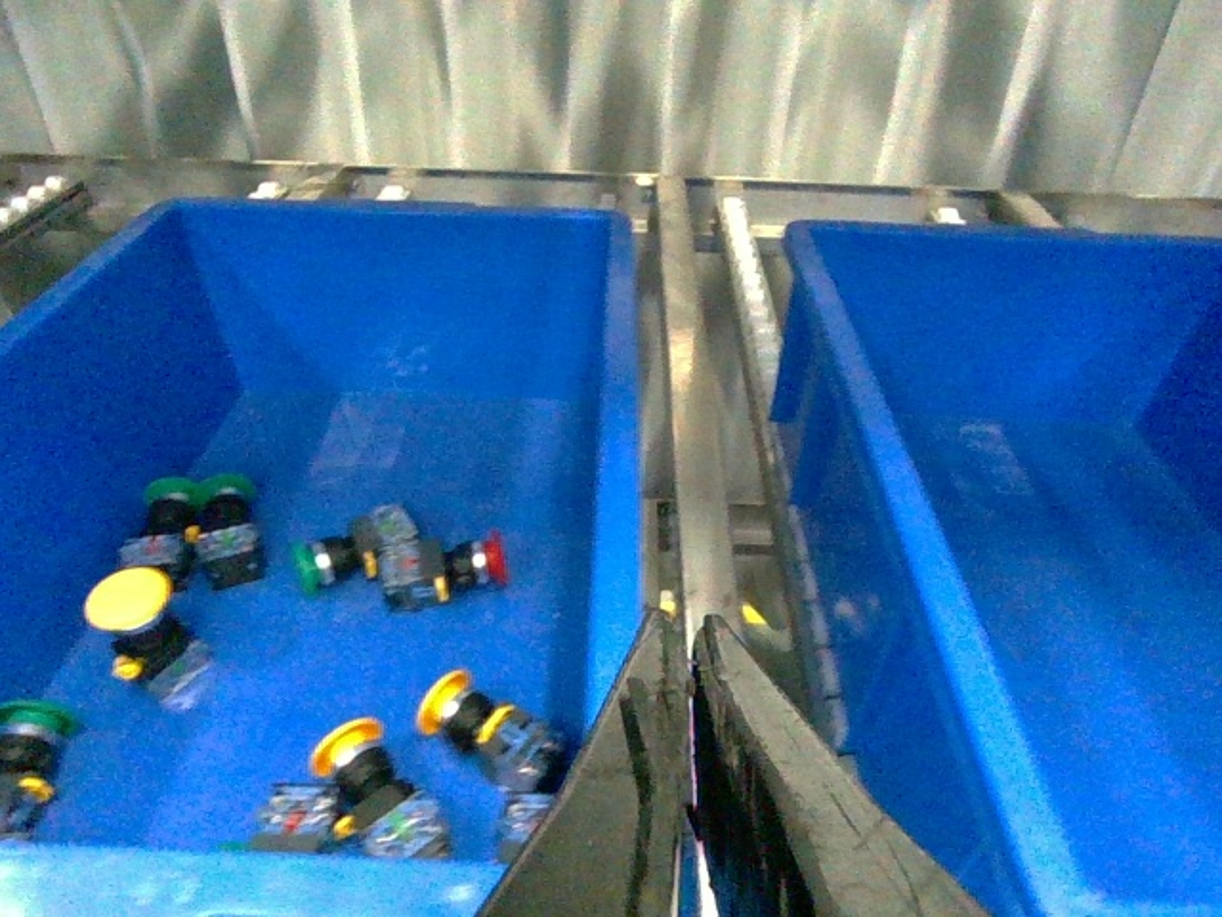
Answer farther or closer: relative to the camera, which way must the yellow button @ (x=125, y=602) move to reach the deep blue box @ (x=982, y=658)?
closer

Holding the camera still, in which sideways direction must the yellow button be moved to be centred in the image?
right

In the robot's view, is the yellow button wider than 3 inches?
no

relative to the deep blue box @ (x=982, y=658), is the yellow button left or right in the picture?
left

